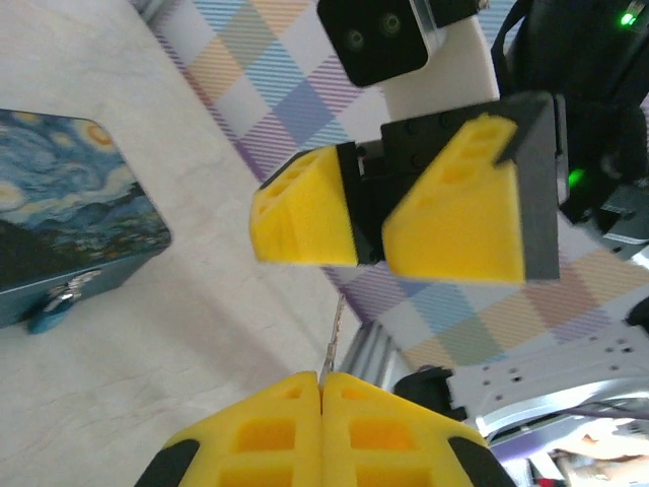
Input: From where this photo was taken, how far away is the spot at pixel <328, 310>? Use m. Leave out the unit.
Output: 0.64
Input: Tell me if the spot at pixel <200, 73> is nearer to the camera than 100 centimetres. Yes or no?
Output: Yes
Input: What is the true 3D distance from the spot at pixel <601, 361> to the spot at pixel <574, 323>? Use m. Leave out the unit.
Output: 0.34
